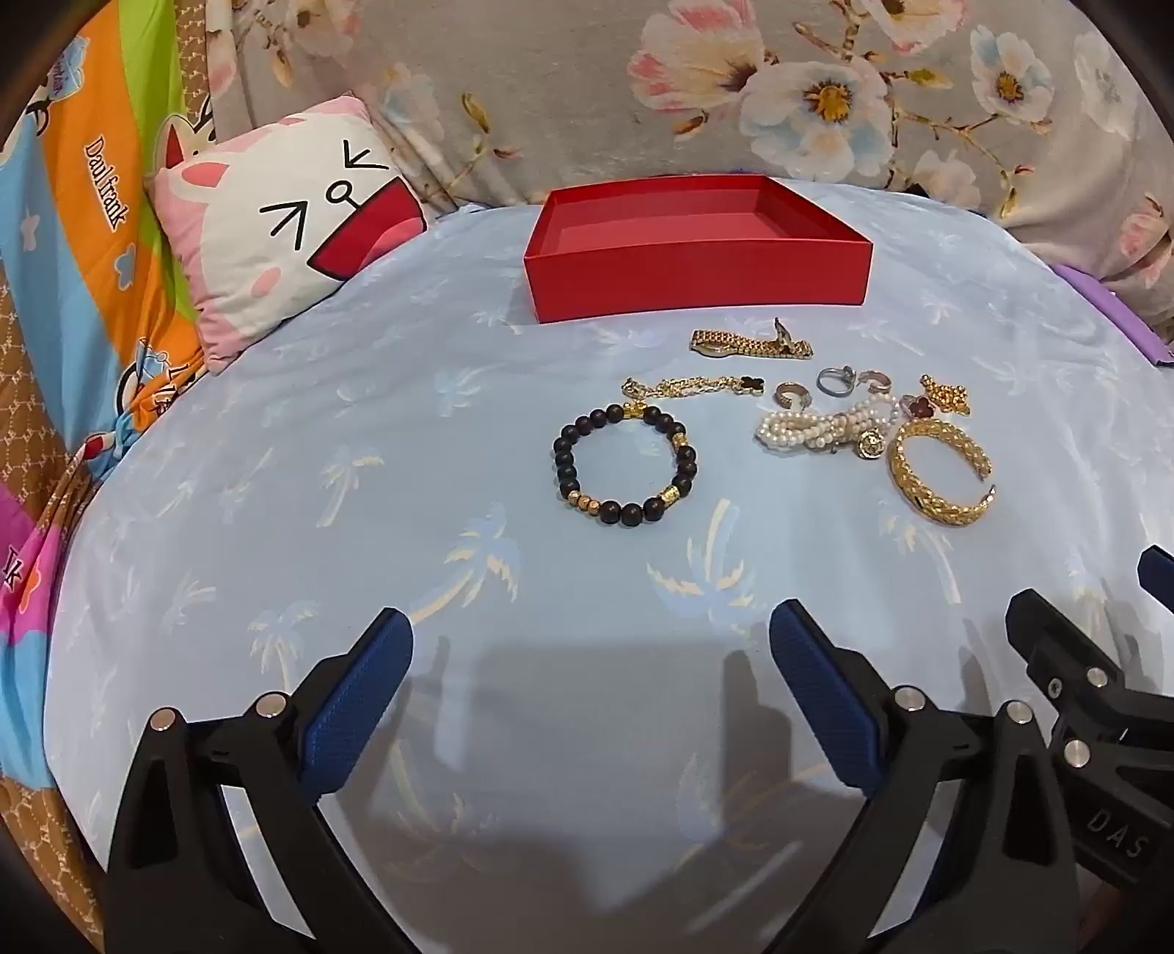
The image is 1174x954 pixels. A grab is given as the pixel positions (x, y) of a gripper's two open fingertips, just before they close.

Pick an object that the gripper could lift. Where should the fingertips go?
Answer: [[741, 331], [827, 360]]

